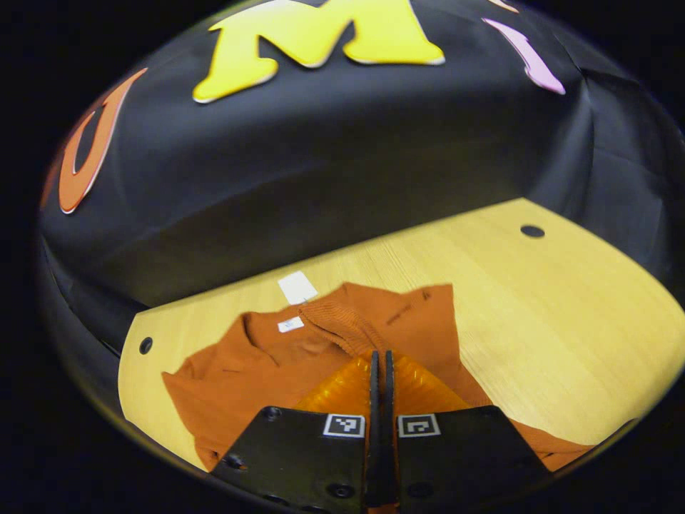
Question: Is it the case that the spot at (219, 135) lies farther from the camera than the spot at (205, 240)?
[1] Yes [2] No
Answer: 2

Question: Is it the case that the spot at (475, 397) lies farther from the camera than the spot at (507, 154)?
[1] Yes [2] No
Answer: 2

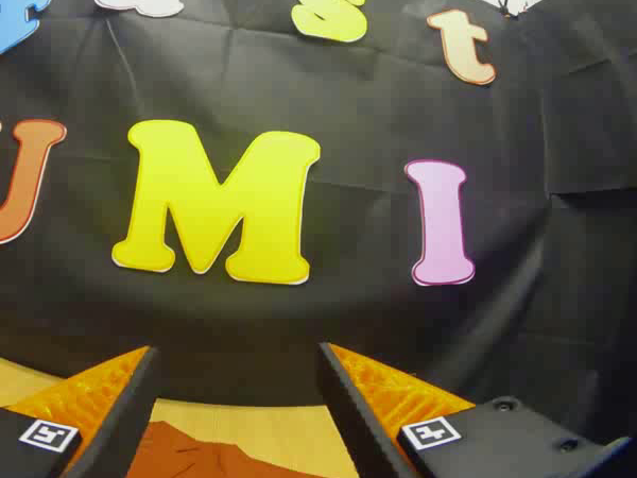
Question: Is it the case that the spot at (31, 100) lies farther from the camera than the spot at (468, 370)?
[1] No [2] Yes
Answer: 1

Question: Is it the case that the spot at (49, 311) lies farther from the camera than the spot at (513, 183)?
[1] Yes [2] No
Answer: 2

